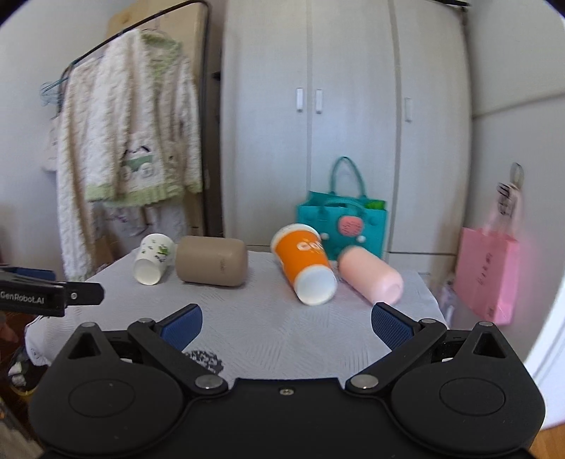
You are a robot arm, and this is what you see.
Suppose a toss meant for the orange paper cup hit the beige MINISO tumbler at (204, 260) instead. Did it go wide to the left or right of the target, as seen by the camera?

left

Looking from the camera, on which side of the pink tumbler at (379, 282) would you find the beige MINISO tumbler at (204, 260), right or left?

left

